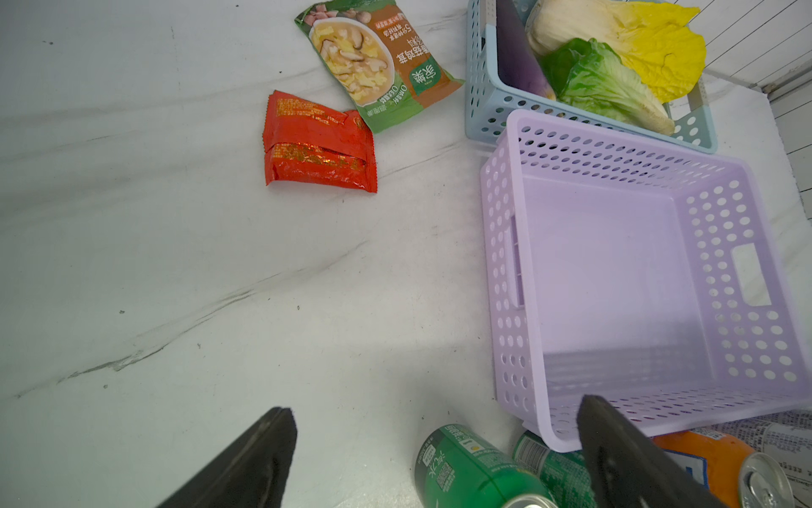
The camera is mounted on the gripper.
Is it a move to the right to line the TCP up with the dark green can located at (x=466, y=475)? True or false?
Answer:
true
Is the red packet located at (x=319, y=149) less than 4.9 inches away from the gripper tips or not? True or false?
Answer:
false
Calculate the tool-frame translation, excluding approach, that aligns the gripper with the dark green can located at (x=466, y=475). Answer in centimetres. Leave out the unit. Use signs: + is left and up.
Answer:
-3.1, -10.5
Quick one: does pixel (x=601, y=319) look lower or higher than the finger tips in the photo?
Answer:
higher
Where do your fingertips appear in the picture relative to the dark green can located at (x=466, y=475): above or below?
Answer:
above
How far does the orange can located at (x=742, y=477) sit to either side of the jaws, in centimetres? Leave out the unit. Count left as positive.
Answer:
-21.9
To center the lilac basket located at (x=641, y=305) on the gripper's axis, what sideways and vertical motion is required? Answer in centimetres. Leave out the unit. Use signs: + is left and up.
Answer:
-27.6, -12.3
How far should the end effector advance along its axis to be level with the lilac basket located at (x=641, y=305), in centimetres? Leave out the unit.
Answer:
22.4
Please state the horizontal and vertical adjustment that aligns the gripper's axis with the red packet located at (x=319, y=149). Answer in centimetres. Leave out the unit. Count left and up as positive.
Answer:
8.5, 5.2
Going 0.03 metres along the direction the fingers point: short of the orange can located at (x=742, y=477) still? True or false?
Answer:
true
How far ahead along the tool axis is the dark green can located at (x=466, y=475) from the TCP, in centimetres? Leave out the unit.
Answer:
3.7
